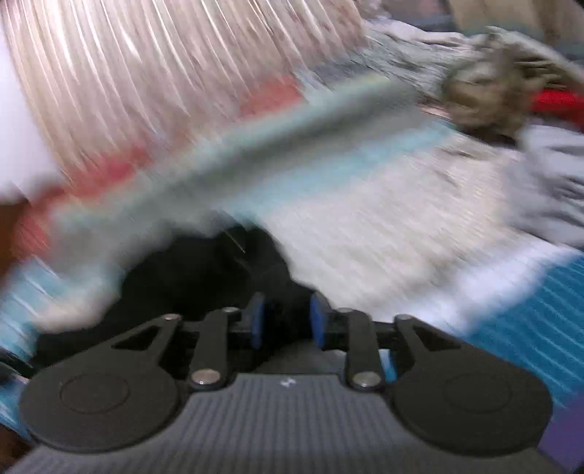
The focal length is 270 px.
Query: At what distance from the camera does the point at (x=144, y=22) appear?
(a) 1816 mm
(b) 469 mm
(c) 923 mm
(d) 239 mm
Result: (c) 923 mm
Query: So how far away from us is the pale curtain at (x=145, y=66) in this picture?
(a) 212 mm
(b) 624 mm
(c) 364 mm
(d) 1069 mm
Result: (d) 1069 mm
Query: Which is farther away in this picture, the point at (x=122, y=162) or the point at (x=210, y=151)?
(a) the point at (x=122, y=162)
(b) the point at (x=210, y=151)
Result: (a) the point at (x=122, y=162)
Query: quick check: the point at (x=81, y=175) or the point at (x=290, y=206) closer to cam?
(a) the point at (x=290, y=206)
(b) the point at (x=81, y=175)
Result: (a) the point at (x=290, y=206)
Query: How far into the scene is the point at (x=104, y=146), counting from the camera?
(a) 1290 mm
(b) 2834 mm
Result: (a) 1290 mm
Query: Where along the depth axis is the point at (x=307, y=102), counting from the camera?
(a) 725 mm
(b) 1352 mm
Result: (a) 725 mm
